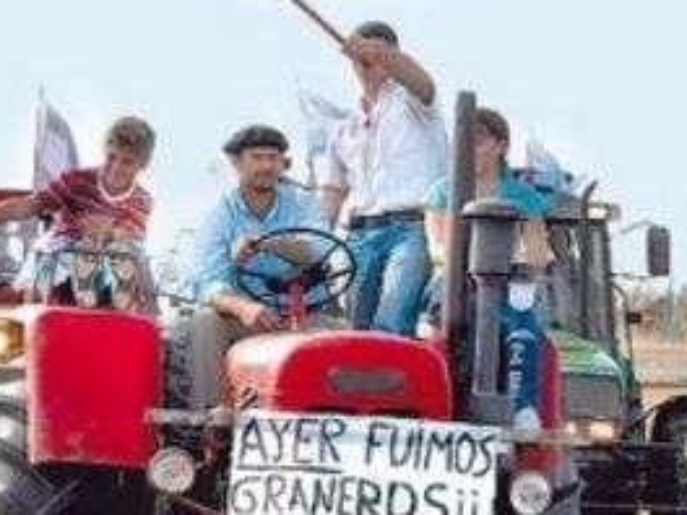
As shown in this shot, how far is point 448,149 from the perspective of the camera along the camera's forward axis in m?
11.6

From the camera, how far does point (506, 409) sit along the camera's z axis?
11082 mm

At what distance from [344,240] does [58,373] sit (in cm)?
99

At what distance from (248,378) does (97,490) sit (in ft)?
2.19

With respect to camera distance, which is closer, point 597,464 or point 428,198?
point 428,198

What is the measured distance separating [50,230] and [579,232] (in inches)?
426

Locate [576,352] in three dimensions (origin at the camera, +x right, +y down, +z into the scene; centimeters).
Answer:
(140, 57, 2566)

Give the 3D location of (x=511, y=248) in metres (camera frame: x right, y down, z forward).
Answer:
(0.42, -0.02, 10.77)

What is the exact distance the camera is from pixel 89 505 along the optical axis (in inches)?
457

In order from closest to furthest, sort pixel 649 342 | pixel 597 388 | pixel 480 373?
pixel 480 373 < pixel 597 388 < pixel 649 342

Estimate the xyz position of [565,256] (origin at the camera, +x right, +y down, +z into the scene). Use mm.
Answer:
(1379, -8, 26407)

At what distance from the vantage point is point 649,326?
1130 inches

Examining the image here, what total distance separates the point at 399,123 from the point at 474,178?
3.96 feet

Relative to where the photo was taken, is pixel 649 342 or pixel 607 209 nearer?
pixel 607 209

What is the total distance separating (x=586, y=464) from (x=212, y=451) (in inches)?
579

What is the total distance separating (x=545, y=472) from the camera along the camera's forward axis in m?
11.4

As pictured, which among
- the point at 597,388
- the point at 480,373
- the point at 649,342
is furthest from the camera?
the point at 649,342

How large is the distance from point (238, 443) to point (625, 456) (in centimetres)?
1551

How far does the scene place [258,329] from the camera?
11.5 metres

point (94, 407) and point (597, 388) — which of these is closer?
point (94, 407)

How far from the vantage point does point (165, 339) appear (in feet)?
38.5

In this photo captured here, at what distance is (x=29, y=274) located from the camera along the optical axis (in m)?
16.7

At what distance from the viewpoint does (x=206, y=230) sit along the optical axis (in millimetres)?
11916
